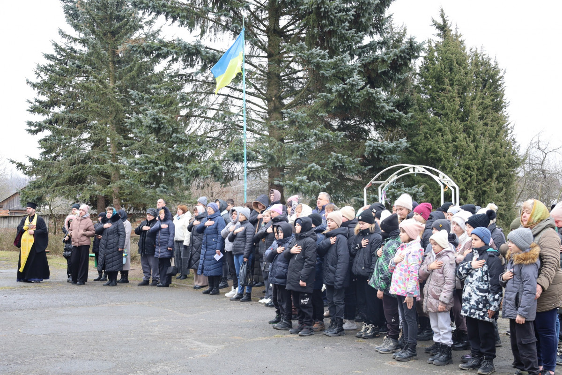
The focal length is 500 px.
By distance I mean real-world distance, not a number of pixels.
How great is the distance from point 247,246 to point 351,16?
30.4ft

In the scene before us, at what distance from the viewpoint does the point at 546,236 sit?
5.47m

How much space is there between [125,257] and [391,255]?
28.9 ft

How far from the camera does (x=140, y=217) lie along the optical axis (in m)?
30.0

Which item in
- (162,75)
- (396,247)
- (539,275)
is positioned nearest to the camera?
(539,275)

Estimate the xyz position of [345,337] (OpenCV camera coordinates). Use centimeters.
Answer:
(97, 225, 745)

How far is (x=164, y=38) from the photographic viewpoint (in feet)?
57.9

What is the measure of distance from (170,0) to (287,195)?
803 cm

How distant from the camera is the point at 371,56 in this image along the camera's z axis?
55.4 ft

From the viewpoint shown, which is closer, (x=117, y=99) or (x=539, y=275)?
(x=539, y=275)

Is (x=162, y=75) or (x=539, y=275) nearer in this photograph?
(x=539, y=275)

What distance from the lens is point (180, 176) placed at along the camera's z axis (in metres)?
16.6

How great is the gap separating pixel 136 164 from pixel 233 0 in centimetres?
671

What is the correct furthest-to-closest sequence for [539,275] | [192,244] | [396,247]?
1. [192,244]
2. [396,247]
3. [539,275]

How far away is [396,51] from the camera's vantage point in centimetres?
1650

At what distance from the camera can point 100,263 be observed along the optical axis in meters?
13.3

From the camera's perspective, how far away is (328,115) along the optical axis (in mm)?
17500

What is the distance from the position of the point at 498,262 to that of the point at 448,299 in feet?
2.43

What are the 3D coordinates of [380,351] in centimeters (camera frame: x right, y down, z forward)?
(130, 215, 649)

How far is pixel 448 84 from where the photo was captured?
19.5 meters

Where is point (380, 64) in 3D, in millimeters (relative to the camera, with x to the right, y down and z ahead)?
(3394, -4157, 16812)

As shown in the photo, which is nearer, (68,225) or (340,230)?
(340,230)

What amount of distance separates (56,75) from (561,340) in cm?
2793
